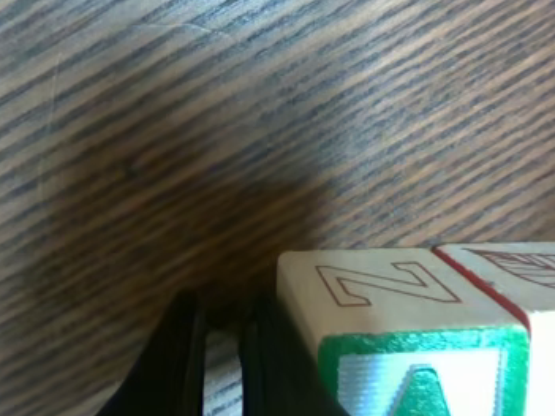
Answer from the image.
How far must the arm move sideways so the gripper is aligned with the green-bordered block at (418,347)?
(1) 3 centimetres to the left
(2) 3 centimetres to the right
2
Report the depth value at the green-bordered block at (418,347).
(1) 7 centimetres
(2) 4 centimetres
1
